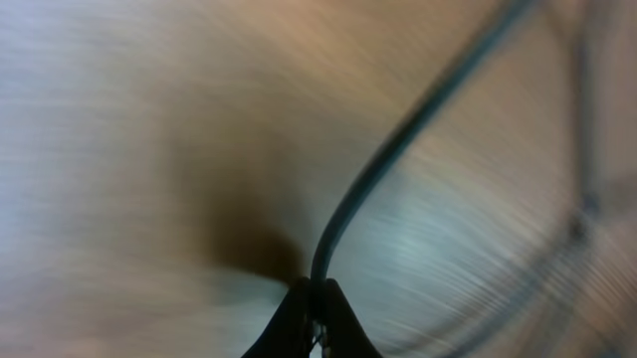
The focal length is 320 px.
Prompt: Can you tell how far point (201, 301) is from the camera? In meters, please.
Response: Maybe 0.09 meters.

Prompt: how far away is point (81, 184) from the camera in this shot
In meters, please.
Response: I'd estimate 0.07 meters.

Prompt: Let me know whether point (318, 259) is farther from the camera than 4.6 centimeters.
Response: yes

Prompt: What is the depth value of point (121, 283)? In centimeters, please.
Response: Looks like 8 centimeters.

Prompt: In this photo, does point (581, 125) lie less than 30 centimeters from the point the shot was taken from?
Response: yes

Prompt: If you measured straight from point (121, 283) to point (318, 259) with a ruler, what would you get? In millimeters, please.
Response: ~56 millimeters

